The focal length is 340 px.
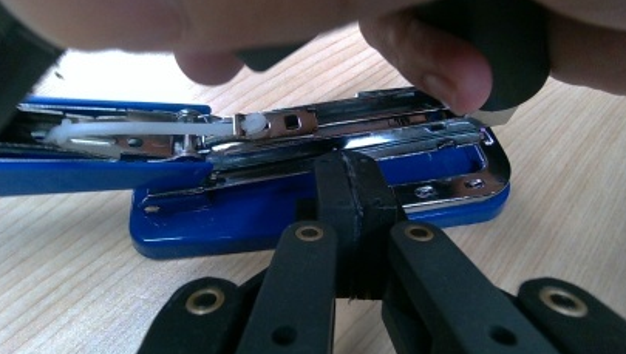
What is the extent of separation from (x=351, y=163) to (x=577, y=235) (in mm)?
96

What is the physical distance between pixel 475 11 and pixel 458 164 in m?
0.06

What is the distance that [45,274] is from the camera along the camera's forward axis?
10.6 centimetres

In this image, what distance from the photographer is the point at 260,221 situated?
0.11m

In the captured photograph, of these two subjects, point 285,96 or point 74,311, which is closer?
point 74,311

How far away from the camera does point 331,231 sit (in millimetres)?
64

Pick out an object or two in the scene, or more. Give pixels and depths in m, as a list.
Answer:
- blue stapler [257,207]: 0.109 m
- sprung metal magazine [353,125]: 0.105 m

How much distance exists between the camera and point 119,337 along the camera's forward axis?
97 millimetres

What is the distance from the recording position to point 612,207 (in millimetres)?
128

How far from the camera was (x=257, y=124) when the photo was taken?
10.2 cm

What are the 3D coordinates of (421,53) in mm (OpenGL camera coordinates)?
(24, 28, -75)

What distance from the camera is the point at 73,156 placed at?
0.09m

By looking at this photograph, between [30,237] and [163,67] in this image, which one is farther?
[163,67]

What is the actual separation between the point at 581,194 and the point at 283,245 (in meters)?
0.13

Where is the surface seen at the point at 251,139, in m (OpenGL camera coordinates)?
(-0.019, 0.011, -0.100)

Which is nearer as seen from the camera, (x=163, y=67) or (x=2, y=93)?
(x=2, y=93)

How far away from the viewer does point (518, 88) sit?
79mm

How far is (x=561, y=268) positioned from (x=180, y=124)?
0.13m
